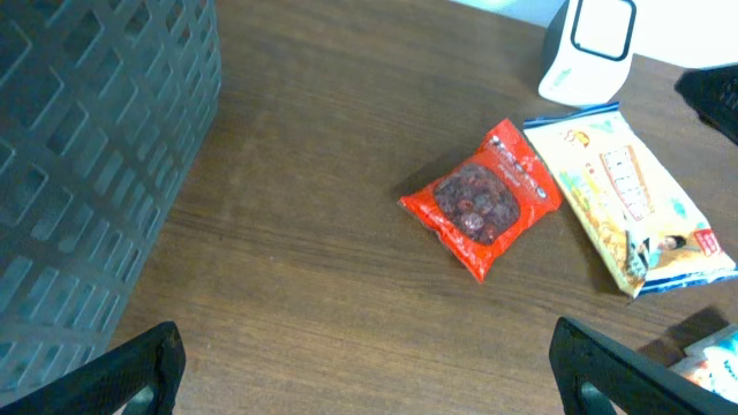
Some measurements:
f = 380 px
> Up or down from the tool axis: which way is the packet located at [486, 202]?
down
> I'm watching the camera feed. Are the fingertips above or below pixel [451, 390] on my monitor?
above
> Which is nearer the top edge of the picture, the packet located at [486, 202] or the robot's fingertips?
the packet located at [486, 202]
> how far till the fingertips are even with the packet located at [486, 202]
approx. 27.6 cm
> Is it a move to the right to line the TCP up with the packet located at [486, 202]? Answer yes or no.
yes
